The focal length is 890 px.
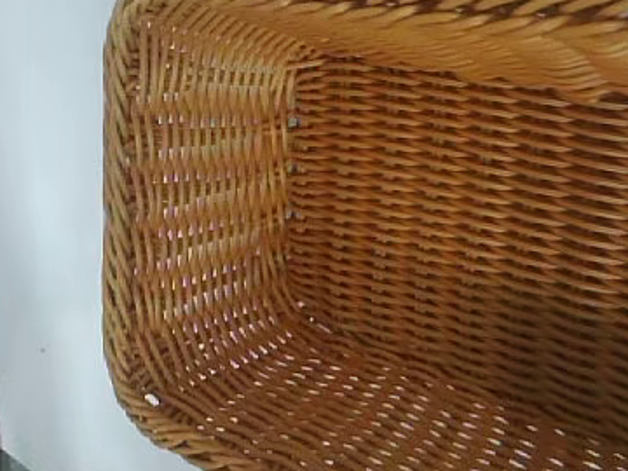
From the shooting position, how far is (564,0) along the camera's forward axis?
0.728ft

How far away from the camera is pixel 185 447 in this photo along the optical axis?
34.3 centimetres

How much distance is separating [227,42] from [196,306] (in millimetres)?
113

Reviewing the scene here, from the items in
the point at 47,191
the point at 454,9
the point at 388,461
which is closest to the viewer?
the point at 454,9

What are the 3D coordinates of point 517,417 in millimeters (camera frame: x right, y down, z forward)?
(75, 67, 337)

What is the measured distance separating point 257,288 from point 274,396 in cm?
5.5

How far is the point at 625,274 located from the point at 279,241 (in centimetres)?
15.6

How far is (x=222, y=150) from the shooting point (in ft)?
1.23

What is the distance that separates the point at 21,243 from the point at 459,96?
320 millimetres

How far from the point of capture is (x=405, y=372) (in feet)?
1.21

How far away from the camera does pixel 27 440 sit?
1.881 feet

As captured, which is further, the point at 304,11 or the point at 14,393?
the point at 14,393

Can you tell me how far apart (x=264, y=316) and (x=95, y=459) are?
0.612ft

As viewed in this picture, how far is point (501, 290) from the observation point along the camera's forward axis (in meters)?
0.34

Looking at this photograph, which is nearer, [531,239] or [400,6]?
[400,6]

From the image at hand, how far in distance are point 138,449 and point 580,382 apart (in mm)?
270

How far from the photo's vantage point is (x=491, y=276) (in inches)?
13.28

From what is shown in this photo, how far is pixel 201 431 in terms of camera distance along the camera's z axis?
346mm

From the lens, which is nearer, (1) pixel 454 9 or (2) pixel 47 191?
(1) pixel 454 9

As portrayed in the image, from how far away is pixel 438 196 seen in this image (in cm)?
34.6

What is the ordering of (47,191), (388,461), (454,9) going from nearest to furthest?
(454,9)
(388,461)
(47,191)

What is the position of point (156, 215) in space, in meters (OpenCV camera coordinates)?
(-0.063, -0.008, 0.359)

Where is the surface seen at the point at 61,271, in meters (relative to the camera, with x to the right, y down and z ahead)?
(-0.147, 0.021, 0.525)
